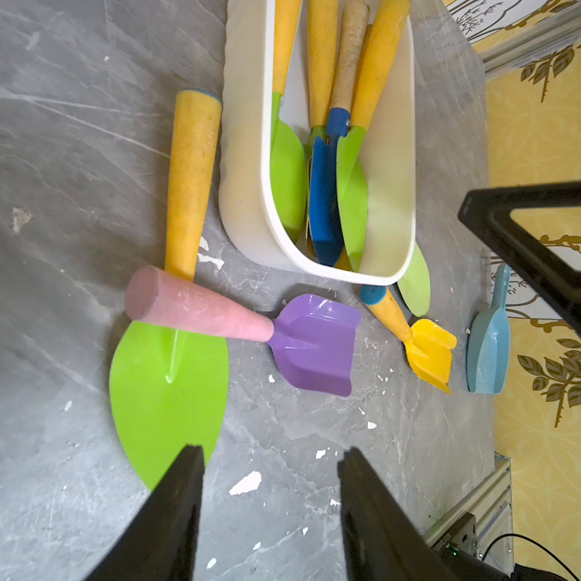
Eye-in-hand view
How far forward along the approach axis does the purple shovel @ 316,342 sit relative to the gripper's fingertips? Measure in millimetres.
roughly 161 mm
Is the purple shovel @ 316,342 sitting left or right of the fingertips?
right
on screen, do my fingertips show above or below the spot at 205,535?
above
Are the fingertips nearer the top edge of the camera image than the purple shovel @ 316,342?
no
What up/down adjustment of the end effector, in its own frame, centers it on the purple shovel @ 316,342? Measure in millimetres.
78 mm down
